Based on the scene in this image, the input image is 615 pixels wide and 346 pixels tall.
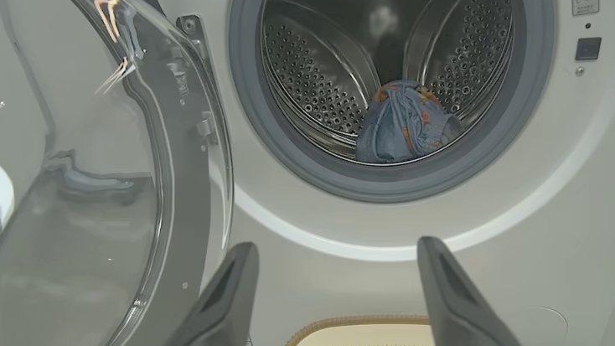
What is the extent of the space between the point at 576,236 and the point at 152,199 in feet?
1.532

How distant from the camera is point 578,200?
44.0 centimetres

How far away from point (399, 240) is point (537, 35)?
0.274 metres

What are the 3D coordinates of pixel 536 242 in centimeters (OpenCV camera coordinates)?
(27.6, 8.4, 47.0)

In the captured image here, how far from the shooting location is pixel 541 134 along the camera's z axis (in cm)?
43.4

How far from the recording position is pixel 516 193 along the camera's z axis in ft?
1.520

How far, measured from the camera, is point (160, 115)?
13.77 inches

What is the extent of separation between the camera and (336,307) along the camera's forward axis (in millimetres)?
557

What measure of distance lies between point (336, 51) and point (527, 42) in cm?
43.4

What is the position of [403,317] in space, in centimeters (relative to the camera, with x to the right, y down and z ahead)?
(12.6, 19.1, 51.8)

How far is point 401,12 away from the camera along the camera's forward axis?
730 mm

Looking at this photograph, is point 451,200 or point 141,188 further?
point 451,200

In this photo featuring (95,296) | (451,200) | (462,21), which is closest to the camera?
(95,296)

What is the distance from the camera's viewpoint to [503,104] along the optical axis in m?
0.436

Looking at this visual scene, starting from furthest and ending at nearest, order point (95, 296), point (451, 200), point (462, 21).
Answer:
point (462, 21) > point (451, 200) > point (95, 296)

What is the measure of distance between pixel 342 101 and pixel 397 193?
0.372 meters

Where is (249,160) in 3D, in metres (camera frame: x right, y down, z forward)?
(-0.069, -0.014, 0.502)

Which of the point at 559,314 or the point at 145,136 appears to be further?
the point at 559,314

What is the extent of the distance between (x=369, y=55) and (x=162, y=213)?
1.783 ft

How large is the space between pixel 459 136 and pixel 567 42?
0.149 m

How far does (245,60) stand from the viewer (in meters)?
0.450

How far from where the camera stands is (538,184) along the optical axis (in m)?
0.453

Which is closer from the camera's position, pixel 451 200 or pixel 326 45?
pixel 451 200
